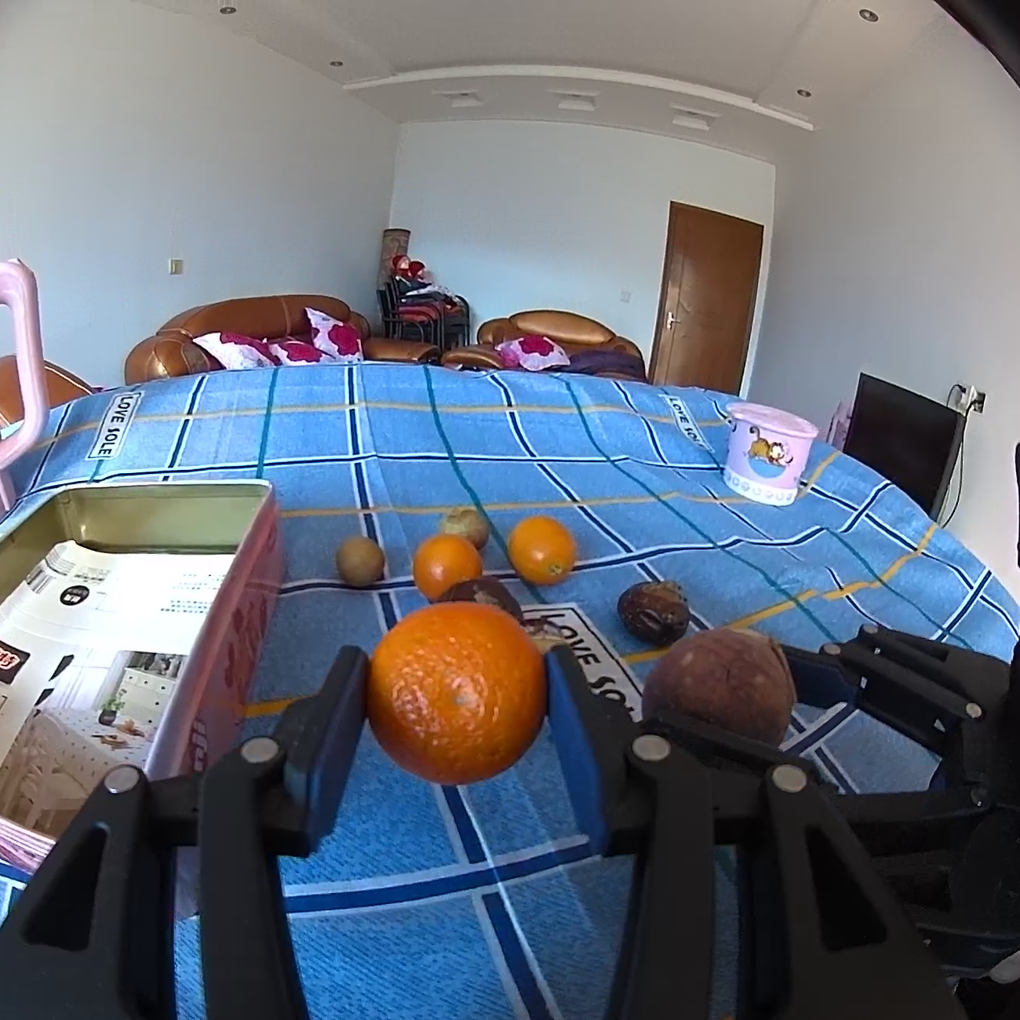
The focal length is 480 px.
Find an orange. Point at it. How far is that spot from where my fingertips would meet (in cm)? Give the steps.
Where the fingertips would meet: pixel (454, 662), depth ≈ 13.1 cm
Orange: pixel (458, 685), depth ≈ 10.2 cm
Forward = object depth - fingertip depth = 10.2 - 13.1 = -2.9 cm
Right of the fingertips ≈ 0.1 cm
Down from the fingertips ≈ -0.2 cm
Straight-line distance = √(forward² + right² + down²) = √((-2.9)² + 0.1² + (-0.2)²) = 2.9 cm
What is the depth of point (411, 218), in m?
3.82
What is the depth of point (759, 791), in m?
0.06
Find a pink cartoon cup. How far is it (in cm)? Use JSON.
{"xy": [767, 451], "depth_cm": 38.4}
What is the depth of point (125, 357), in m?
1.96
